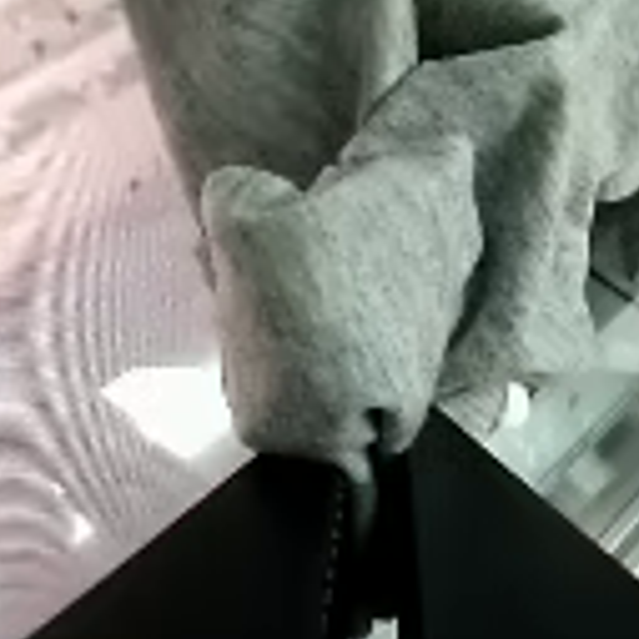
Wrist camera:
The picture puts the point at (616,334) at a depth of 38.9 cm.
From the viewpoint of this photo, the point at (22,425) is 23.9 cm away.
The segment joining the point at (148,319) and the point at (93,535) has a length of 4.9 cm.
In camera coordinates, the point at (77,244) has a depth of 23.2 cm.
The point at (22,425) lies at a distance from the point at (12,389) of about 0.9 cm.
